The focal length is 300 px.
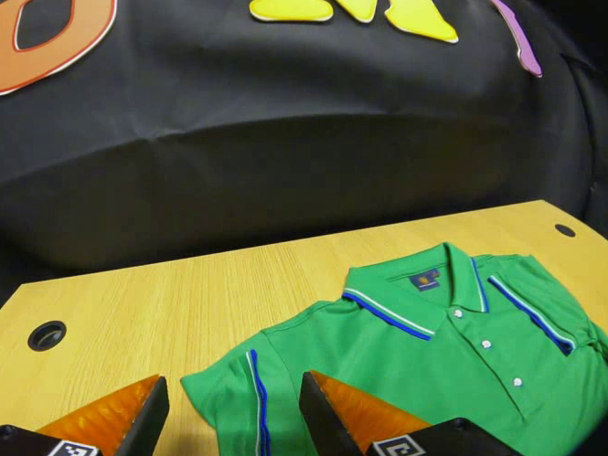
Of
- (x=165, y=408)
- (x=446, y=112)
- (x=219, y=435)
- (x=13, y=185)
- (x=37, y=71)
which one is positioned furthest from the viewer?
(x=446, y=112)

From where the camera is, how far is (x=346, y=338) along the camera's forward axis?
219 millimetres

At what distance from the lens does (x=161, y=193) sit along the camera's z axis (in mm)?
319

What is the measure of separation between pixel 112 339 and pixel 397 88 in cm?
47.3

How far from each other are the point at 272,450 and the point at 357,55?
44.5 cm

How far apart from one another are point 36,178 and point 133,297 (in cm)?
22.4

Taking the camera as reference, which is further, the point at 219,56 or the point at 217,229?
the point at 217,229

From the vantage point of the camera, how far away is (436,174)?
420mm

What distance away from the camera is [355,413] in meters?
0.098

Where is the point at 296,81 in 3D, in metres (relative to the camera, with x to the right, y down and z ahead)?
(0.002, -0.197, 0.309)

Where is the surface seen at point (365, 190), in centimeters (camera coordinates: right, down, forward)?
(8.6, -5.9, 39.7)

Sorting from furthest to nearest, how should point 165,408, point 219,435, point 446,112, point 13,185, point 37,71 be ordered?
point 446,112 → point 13,185 → point 37,71 → point 219,435 → point 165,408

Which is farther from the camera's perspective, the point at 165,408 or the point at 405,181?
the point at 405,181

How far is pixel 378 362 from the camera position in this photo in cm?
19.4

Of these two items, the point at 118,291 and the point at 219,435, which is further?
the point at 118,291

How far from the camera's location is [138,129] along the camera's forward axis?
278mm

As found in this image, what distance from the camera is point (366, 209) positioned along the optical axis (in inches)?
16.25

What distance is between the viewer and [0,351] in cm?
16.0

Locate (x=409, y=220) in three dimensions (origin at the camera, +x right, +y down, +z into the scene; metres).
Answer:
(0.170, -0.016, 0.448)

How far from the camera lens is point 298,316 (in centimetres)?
24.5

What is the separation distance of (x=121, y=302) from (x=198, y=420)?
0.641 ft

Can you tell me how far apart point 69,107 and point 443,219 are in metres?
0.551

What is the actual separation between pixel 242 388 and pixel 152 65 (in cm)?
37.8
